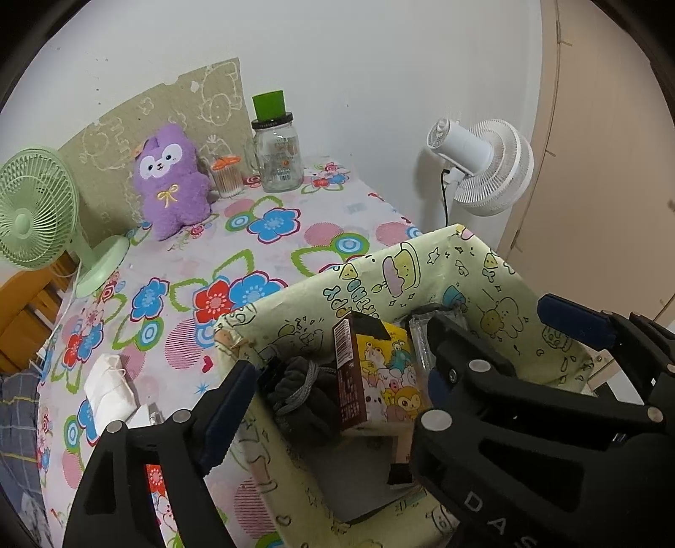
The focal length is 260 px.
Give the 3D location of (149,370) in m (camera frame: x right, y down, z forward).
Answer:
(-0.214, 0.085, 0.225)

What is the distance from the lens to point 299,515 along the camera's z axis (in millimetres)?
83

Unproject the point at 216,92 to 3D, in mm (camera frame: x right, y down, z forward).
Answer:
(-245, -401, 353)

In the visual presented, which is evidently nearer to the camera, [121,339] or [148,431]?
[148,431]

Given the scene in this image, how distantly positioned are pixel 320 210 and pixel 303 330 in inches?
10.37

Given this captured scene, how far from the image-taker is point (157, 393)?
0.208 m

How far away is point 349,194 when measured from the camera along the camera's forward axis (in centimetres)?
41.4

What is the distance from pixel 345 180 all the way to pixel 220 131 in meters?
0.289

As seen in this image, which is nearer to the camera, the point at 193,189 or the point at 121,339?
the point at 121,339

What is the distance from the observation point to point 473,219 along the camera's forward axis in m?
0.995

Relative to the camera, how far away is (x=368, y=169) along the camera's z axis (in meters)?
0.638

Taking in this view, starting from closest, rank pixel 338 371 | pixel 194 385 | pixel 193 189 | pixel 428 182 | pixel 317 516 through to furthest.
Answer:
pixel 317 516 < pixel 338 371 < pixel 194 385 < pixel 193 189 < pixel 428 182

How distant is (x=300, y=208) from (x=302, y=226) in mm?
56

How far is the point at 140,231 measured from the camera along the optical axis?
1.410 feet

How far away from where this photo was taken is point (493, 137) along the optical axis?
489 mm

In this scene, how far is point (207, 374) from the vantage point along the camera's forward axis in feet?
0.733

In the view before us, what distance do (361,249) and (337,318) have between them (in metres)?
0.160
